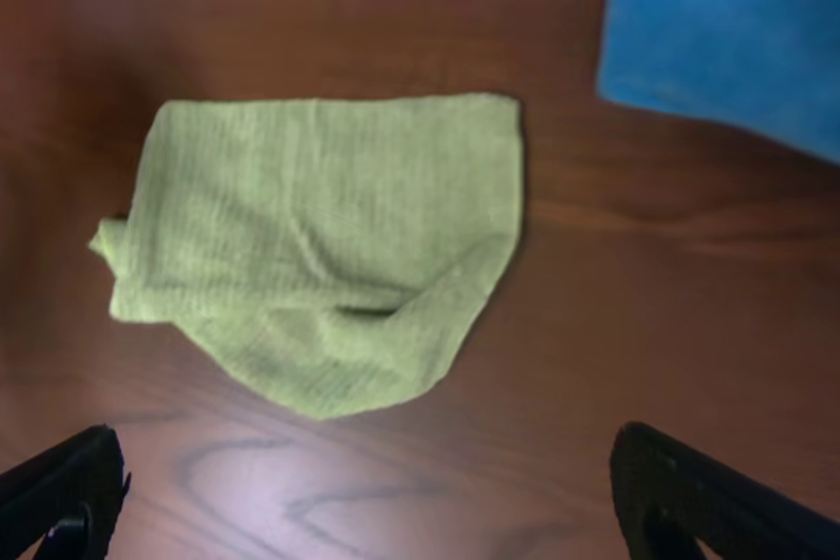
**Question:** left/right distance from the fingertips to the green cloth at [313, 243]
**Answer:** 3.5 cm left

**Question:** Would a 17 cm advance of the TCP along its approach vector fall short of the green cloth at [313, 243]? Reply YES or NO.
**Answer:** YES

